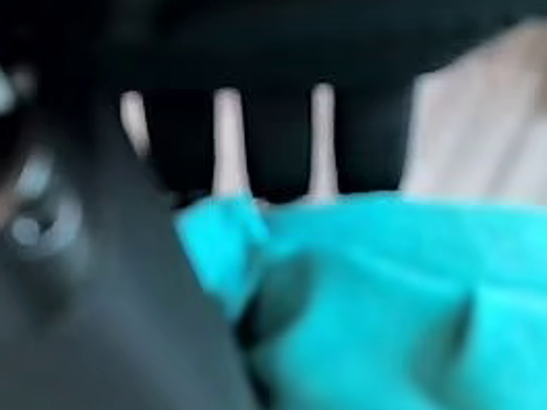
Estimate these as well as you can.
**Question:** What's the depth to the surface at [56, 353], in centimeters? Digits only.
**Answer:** 6.1

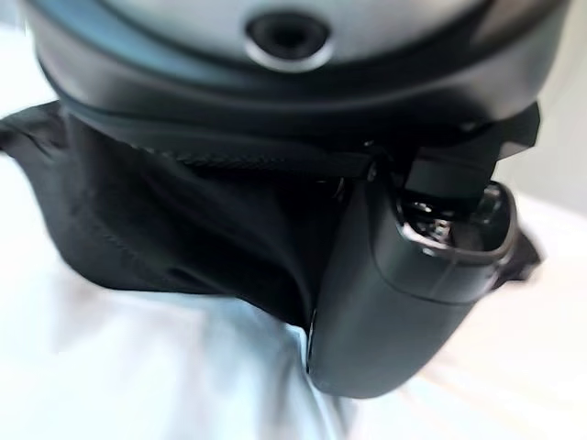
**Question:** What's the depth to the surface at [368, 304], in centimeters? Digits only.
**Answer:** 7.1

